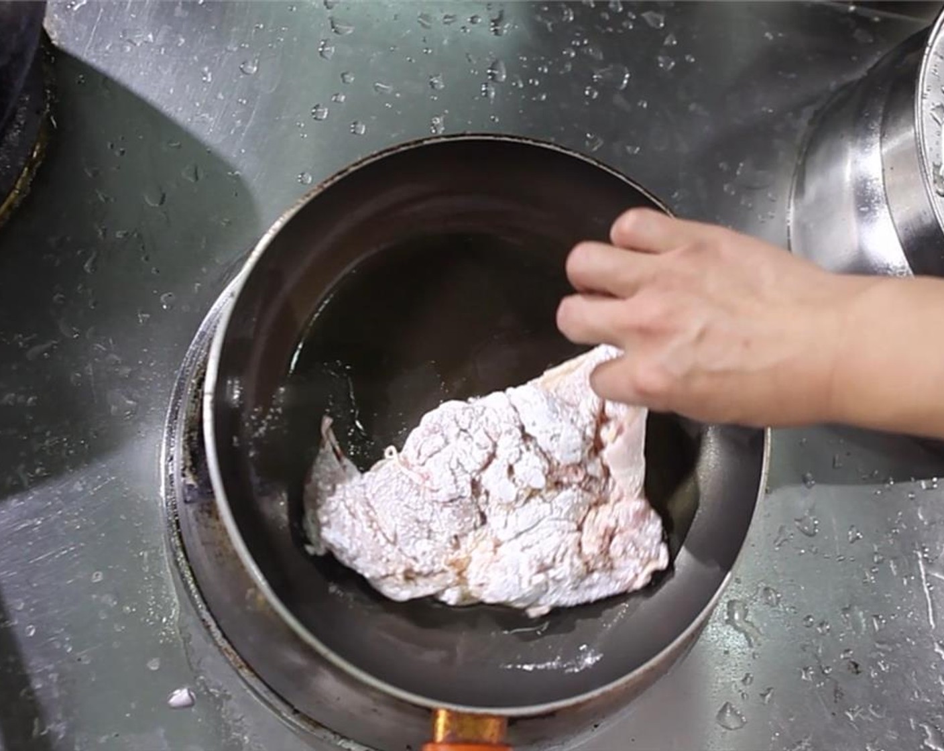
The estimated width of the black wok is 260mm.
A grasp on the raw chicken thigh requires a jaw opening of about 92mm.
